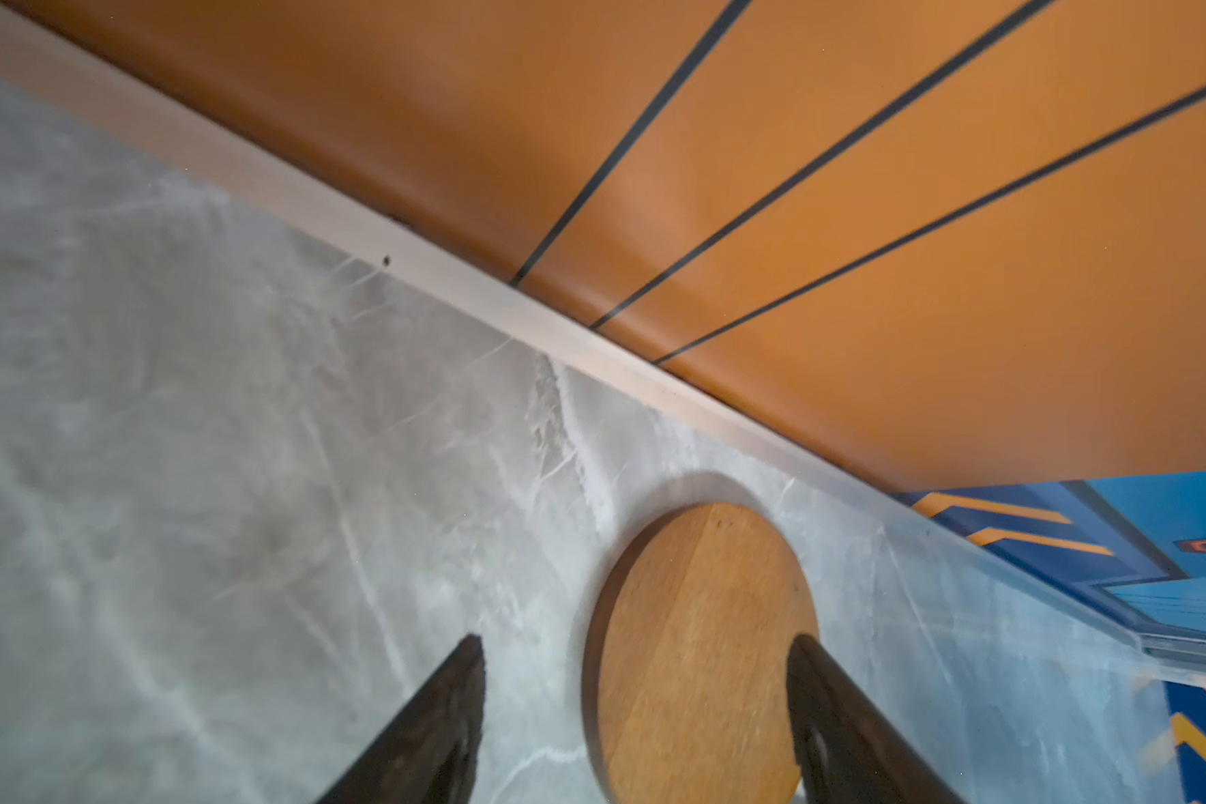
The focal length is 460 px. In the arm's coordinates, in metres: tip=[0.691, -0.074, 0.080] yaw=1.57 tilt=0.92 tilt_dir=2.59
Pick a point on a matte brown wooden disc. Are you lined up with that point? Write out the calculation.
Matte brown wooden disc: at (707, 607)
Spot straight below the gripper: (523, 626)
Offset right in the image ≈ 0.065 m
Offset up in the image ≈ 0.002 m
Image right, in the arm's axes = (cos(yaw), sin(yaw)) = (cos(1.57), sin(1.57)) = (0.001, 1.000)
Image up, in the arm's axes = (-sin(yaw), cos(yaw)) = (-1.000, 0.001)
Move = offset right × image right + offset up × image up = 0.065 × (0.001, 1.000) + 0.002 × (-1.000, 0.001) = (-0.002, 0.065) m
Target = tip + move = (0.691, -0.074) + (-0.002, 0.065) = (0.689, -0.009) m
Distance to move = √((-0.002)² + 0.065²) = 0.065 m
Lined up (within 0.02 m)? 0.065 ≥ 0.02, so no
